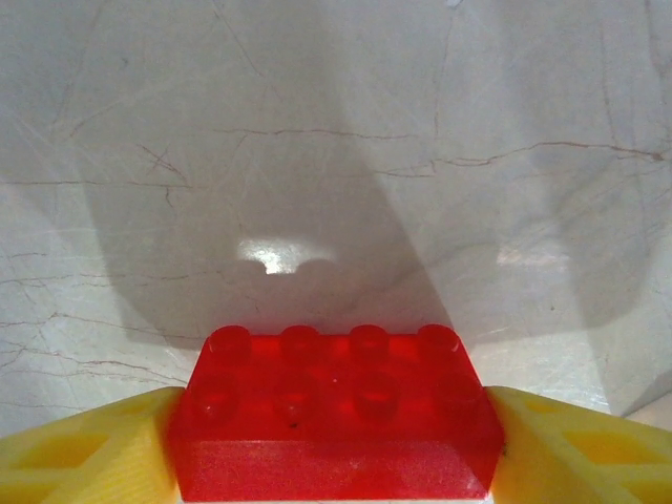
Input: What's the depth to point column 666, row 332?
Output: 4.1 inches
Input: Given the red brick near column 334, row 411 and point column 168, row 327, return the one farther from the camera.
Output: point column 168, row 327
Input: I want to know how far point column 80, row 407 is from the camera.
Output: 4.5 inches
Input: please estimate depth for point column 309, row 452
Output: 3.0 inches
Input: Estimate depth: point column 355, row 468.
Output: 3.0 inches
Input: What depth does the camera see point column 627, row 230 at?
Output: 3.6 inches
